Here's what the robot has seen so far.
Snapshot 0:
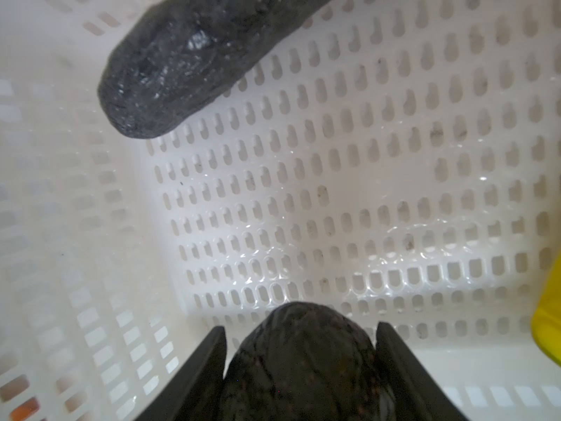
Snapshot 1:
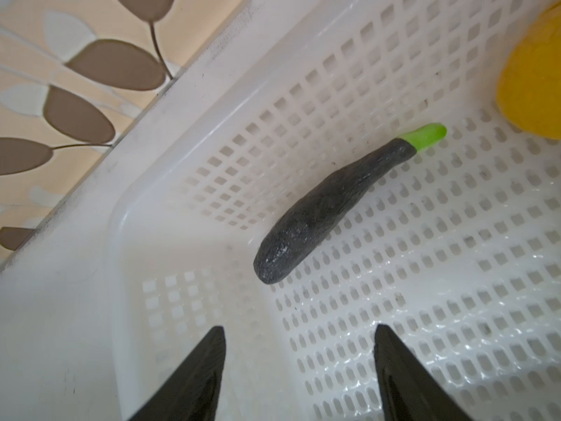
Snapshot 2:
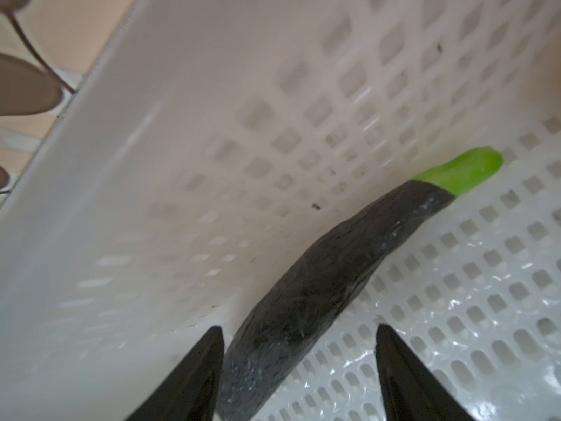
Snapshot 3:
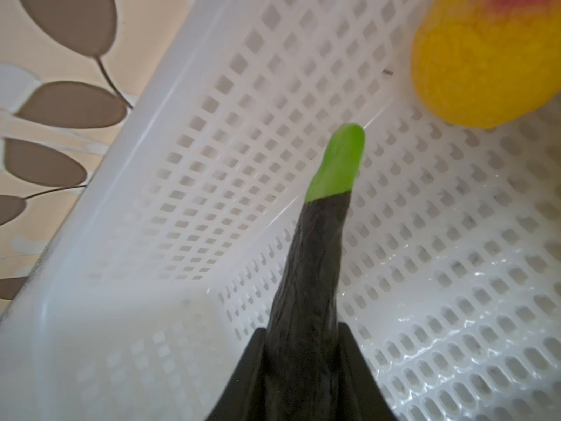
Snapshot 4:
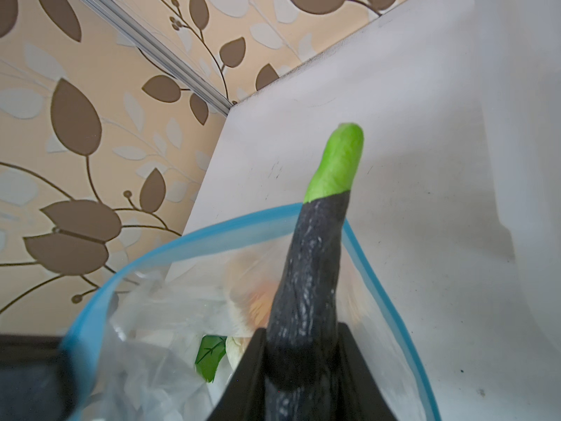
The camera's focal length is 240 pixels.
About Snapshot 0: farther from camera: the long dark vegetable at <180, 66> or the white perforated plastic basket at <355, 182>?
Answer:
the white perforated plastic basket
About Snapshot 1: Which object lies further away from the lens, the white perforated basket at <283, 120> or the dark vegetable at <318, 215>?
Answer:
the dark vegetable
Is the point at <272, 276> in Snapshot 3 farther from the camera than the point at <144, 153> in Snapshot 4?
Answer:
no
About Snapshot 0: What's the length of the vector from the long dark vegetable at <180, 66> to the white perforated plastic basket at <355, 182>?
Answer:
9.1 cm
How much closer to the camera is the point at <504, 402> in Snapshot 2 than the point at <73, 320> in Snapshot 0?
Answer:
2.8 cm
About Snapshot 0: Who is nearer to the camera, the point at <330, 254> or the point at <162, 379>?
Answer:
the point at <330, 254>
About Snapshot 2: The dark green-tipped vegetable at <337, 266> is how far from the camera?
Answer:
9.6 cm
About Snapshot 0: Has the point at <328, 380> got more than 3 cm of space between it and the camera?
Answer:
yes
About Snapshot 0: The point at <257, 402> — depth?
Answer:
7.0 cm
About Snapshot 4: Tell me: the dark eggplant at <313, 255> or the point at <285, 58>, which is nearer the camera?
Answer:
the dark eggplant at <313, 255>
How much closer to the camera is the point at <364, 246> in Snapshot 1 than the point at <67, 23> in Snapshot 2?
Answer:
4.0 cm
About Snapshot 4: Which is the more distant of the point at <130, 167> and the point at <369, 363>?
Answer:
the point at <130, 167>
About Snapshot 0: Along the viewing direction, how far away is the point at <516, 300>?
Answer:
10.8 cm
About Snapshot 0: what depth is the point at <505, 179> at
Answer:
9.8 cm
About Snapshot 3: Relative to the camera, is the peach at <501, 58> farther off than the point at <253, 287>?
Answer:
no
